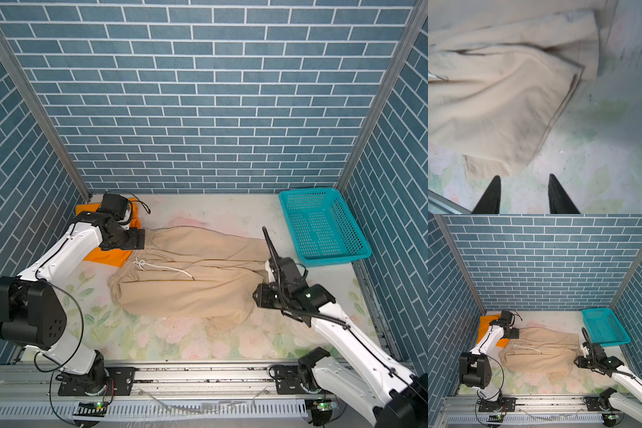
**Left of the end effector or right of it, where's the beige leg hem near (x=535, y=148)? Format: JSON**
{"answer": "right"}

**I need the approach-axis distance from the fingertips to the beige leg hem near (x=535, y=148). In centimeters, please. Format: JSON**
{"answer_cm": 8}

